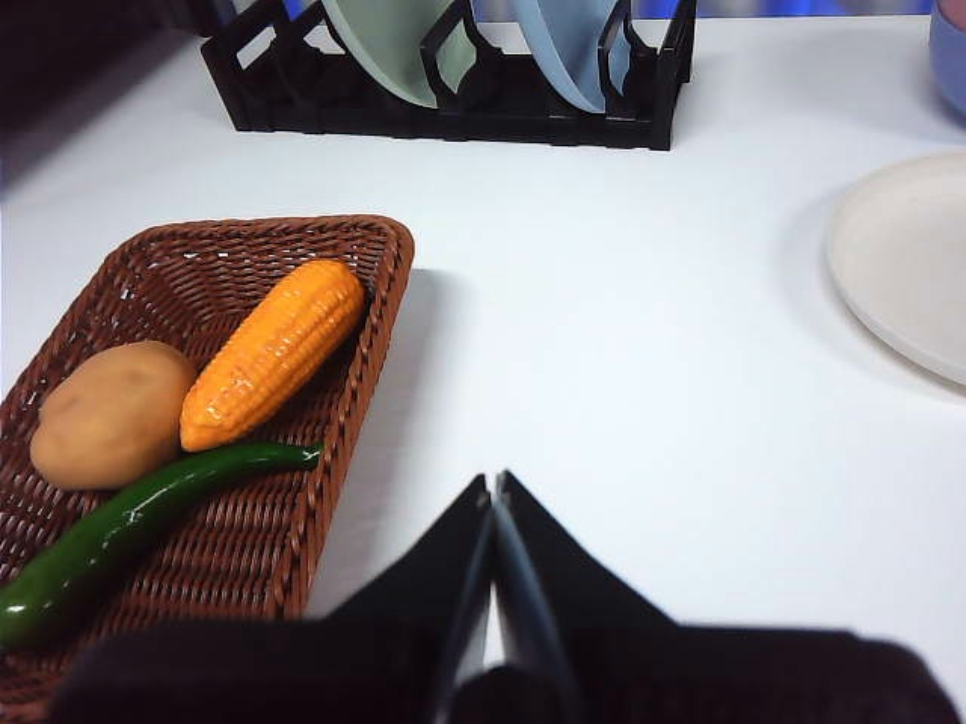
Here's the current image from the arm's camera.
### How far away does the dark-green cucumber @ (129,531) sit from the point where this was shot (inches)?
12.0 inches

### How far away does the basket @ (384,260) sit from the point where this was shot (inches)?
14.7 inches

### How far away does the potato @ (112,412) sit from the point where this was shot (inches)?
12.3 inches

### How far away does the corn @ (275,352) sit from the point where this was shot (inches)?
13.5 inches

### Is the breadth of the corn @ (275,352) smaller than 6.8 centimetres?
yep

